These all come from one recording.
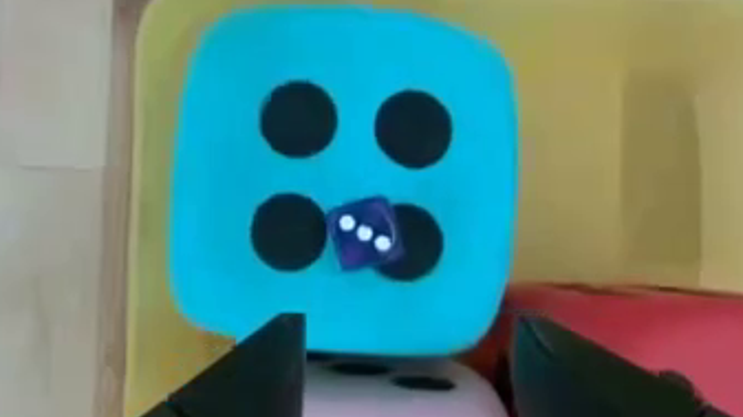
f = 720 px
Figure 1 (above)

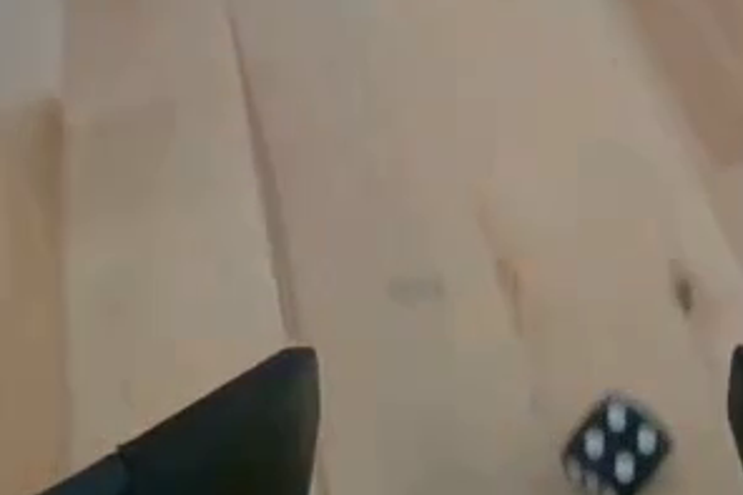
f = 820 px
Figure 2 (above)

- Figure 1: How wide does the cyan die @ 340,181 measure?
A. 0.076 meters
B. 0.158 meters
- A
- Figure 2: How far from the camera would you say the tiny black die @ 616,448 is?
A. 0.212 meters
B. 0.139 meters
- B
